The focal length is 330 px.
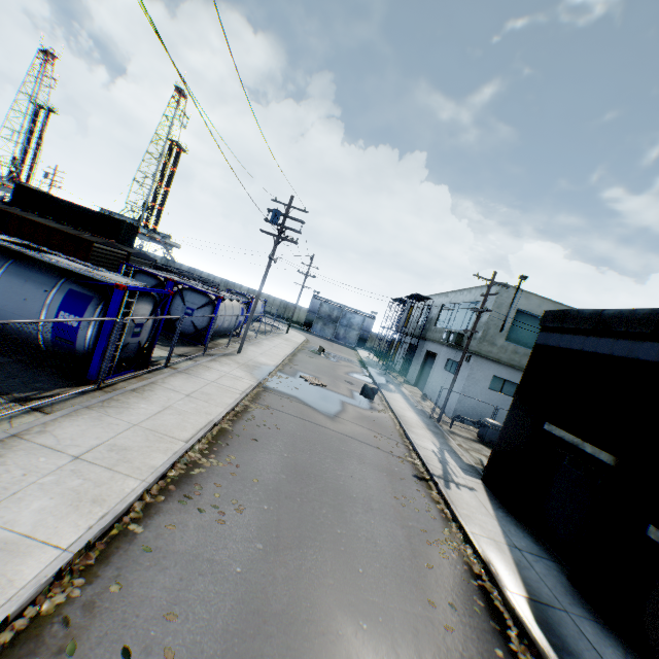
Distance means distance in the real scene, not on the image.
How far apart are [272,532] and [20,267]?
10319mm

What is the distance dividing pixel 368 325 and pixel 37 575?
54299 millimetres

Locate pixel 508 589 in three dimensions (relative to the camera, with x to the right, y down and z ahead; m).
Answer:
(3.82, 5.56, 7.05)

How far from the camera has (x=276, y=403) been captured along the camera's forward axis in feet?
46.7

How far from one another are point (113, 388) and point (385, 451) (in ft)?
32.0

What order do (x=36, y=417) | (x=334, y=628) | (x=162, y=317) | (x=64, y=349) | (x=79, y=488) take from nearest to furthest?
(x=334, y=628), (x=79, y=488), (x=36, y=417), (x=64, y=349), (x=162, y=317)

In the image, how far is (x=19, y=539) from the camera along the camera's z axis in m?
4.46

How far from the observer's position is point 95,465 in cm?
634

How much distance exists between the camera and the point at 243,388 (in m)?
13.9

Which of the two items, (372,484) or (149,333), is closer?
(372,484)

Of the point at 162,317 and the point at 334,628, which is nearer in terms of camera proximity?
the point at 334,628

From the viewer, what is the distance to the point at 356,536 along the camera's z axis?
24.0 ft

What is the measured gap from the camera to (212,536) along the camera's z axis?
5.91m

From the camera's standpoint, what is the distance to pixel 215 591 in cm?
493

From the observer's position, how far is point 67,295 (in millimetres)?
9516

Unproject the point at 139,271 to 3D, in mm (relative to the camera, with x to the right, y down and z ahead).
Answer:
(-10856, -3324, 18828)

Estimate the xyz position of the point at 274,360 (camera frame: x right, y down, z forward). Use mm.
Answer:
(-3626, 2067, 21688)

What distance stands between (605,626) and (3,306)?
1690 cm

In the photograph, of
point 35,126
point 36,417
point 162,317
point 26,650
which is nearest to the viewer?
point 26,650

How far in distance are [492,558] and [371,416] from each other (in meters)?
9.66

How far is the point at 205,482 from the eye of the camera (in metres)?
7.34

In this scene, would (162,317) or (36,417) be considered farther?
(162,317)

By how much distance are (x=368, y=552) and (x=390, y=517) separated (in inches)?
71.0
